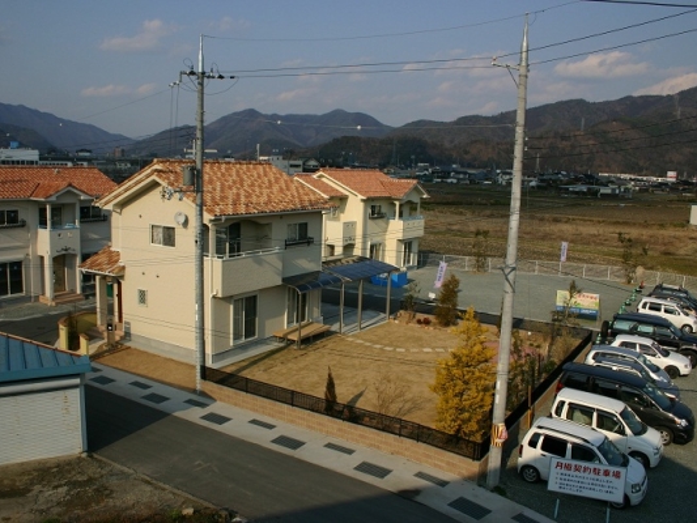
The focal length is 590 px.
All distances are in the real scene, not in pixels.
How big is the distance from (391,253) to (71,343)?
2233 cm

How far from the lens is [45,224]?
29.0 meters

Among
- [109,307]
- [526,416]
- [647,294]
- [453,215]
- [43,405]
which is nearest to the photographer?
[43,405]

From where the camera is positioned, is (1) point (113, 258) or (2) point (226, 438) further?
(1) point (113, 258)

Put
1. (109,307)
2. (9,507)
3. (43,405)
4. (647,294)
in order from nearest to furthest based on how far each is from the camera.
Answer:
1. (9,507)
2. (43,405)
3. (109,307)
4. (647,294)

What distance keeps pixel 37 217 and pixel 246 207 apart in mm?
13528

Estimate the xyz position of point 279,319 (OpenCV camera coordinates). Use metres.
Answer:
(-2.86, 2.40, 24.12)

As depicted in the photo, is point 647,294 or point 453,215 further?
point 453,215

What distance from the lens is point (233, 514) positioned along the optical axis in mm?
11599

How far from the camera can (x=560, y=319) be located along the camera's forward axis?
88.8 feet

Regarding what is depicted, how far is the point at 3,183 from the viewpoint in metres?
28.0

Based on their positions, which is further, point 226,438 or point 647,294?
point 647,294

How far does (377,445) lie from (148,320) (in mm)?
11753

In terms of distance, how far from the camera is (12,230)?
2781 cm

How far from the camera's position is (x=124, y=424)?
16011 millimetres

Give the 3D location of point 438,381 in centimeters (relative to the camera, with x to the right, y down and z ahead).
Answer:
(229, 305, 1498)

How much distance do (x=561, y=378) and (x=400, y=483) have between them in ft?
24.3

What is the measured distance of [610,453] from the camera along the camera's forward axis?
13.6 m

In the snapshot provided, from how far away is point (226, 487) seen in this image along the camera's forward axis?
42.2 ft

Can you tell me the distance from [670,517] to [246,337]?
14.8m

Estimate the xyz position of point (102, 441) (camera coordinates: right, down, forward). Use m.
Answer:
(-6.31, 4.62, 14.95)

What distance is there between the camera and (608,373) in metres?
17.9

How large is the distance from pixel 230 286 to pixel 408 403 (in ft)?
24.4
